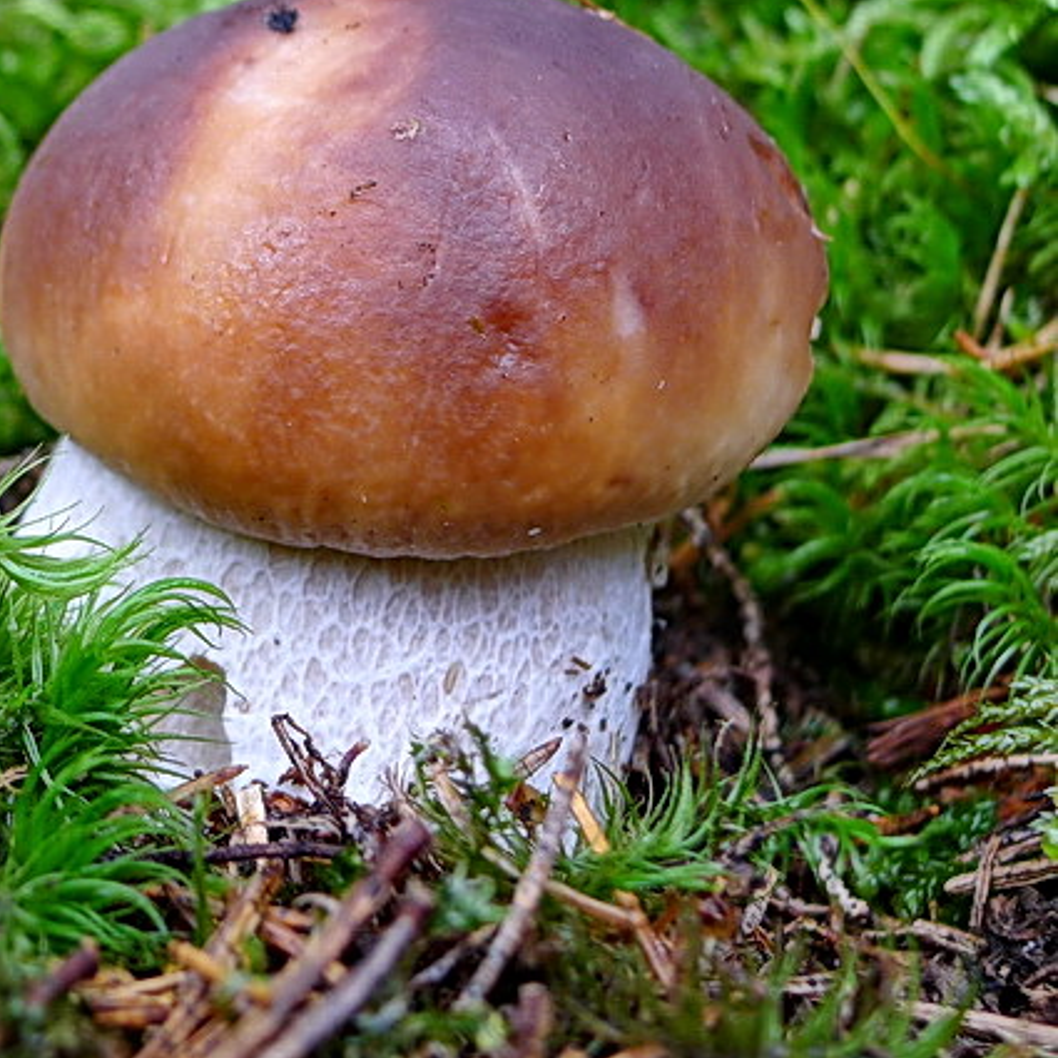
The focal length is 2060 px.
Question: Estimate the bolete mushroom at pixel <409, 347>'s real width, not how big it looks in the image. Give it in cm. Round it.
Answer: ~8 cm

Question: I want to know how far the bolete mushroom at pixel <409, 347> is from the camera. Give it in cm. Round it.
Answer: ~19 cm

